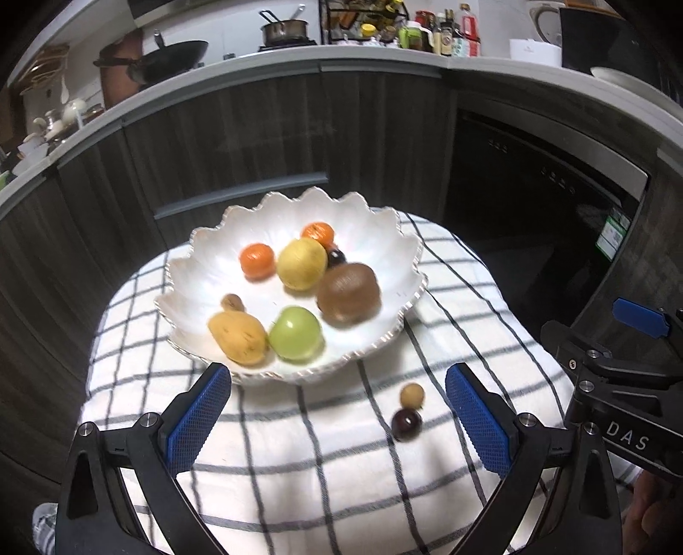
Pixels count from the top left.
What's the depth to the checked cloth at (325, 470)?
It's roughly 17.5 cm from the lens.
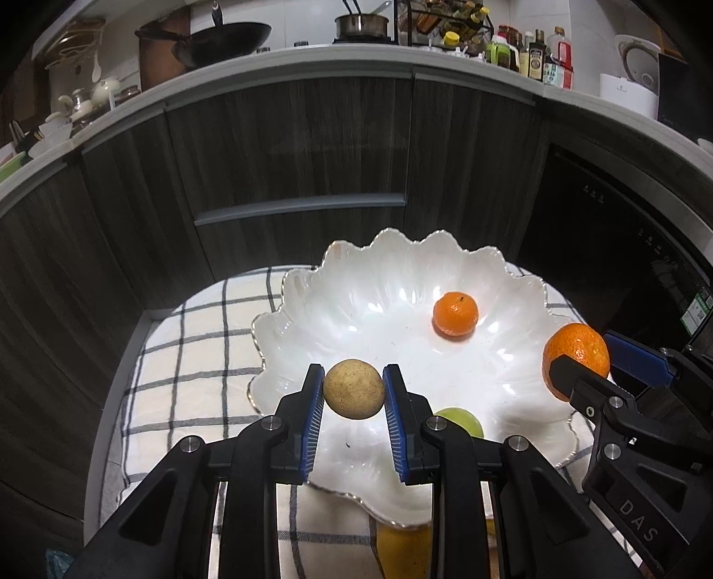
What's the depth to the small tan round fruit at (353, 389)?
It's roughly 10.5 cm from the lens.
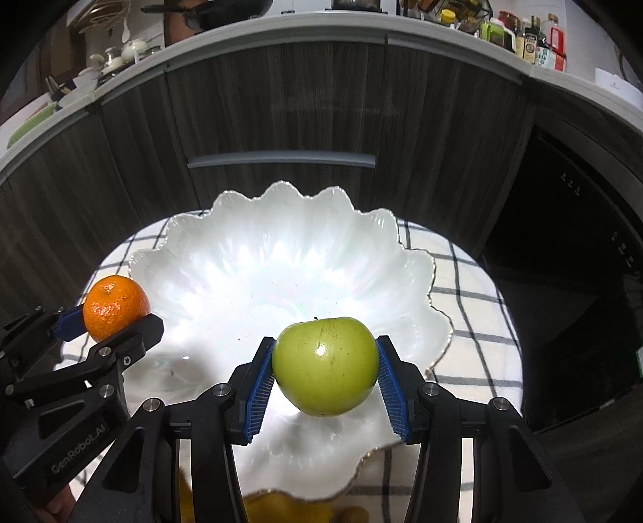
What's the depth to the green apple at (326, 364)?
It's roughly 8.9 cm from the lens.
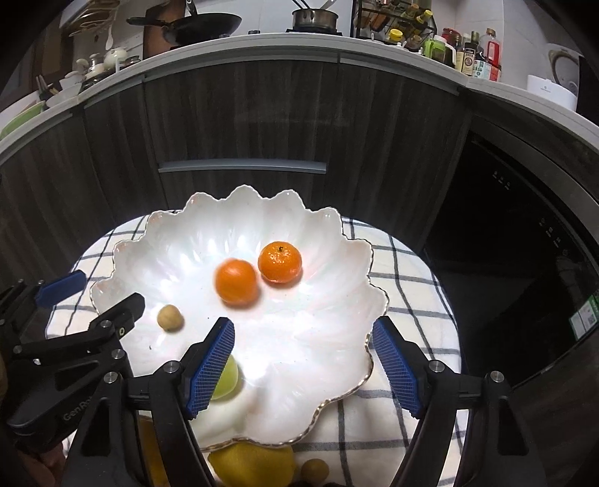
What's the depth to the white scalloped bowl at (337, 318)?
It's roughly 21.5 cm from the lens.
